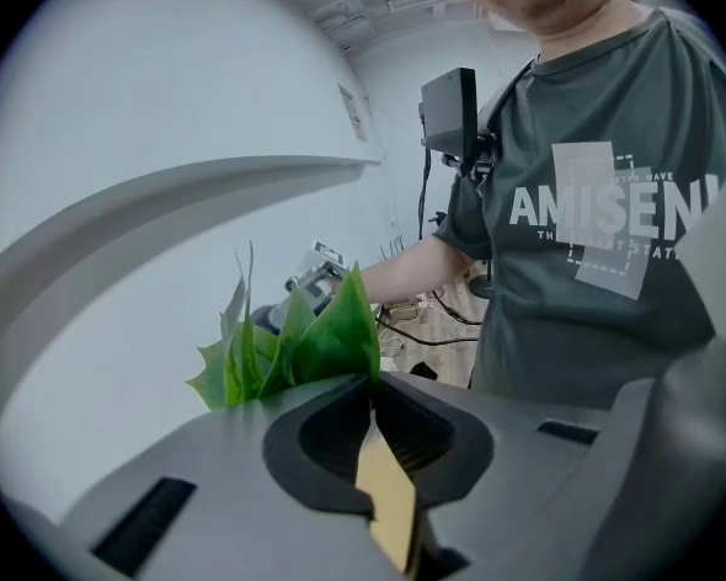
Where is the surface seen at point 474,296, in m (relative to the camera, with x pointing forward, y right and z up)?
(1.688, 1.116, -0.063)

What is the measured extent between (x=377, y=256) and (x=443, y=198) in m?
1.16

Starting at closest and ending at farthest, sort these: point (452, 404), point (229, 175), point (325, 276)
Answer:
point (452, 404) → point (325, 276) → point (229, 175)

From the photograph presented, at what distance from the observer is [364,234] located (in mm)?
1674

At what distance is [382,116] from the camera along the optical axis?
1.78 m

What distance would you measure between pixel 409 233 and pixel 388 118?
1528mm

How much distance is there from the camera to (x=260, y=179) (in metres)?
0.66

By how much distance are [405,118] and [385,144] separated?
1.355 feet

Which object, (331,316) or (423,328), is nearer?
(331,316)

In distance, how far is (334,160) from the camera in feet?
3.48

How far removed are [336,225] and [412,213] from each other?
4.707 feet

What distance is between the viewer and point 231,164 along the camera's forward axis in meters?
0.44

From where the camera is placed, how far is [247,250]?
62.4 centimetres

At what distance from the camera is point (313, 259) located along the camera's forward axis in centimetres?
27.0

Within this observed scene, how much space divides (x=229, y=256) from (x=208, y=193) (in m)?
0.23

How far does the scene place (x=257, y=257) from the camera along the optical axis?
0.66m

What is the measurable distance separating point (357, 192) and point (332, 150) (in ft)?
2.28

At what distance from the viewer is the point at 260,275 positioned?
0.67 m

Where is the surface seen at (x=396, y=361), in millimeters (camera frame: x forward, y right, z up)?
(1459, 275, -584)

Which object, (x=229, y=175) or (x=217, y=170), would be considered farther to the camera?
(x=229, y=175)

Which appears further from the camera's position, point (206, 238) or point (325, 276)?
point (206, 238)

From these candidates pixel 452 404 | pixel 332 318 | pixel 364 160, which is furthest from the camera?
pixel 364 160

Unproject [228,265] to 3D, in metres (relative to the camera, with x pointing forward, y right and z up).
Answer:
(0.548, -0.455, 0.082)
